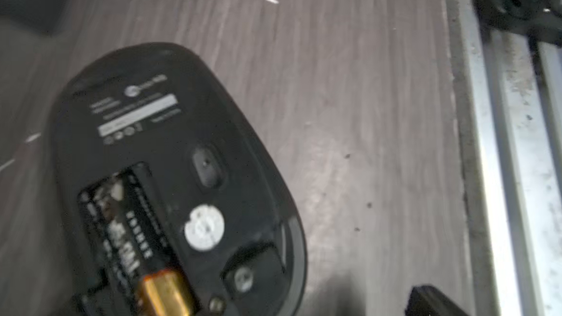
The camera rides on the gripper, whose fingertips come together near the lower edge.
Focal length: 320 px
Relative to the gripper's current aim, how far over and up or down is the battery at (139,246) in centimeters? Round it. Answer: Left: 3 cm, then up: 2 cm.
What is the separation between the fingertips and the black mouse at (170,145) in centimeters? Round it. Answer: 5 cm.
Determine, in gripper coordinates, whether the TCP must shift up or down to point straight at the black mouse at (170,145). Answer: Up.
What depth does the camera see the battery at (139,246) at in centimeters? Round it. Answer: 9 cm.
